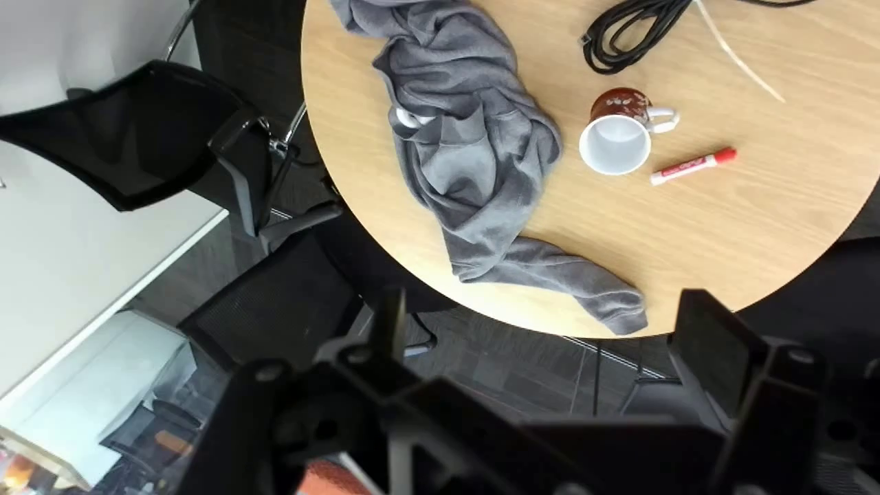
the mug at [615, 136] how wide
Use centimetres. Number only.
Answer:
9.0
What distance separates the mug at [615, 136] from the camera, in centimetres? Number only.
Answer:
76.3
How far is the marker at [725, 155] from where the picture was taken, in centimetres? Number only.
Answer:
73.2
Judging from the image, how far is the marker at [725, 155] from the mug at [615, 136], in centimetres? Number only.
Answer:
15.6
